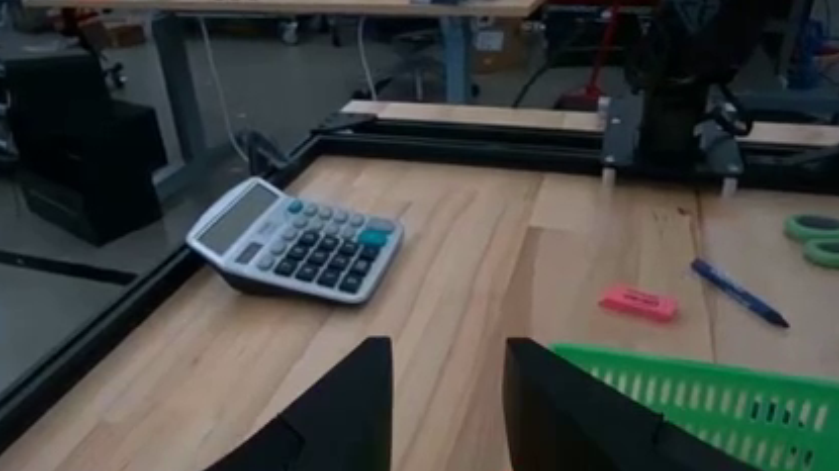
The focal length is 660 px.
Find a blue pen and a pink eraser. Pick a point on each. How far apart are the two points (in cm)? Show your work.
Blue pen: pixel (738, 292), depth ≈ 45.5 cm
Pink eraser: pixel (637, 304), depth ≈ 45.0 cm
Difference in the image plane ≈ 7.4 cm
Depth difference = 45.5 − 45.0 = 0.5 cm
Straight-line distance = √(difference in the image plane² + depth difference²) = √(7.4² + 0.5²) = 7.4 cm
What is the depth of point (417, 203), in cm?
61.0
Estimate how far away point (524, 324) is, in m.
0.443
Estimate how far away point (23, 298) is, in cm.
205.3
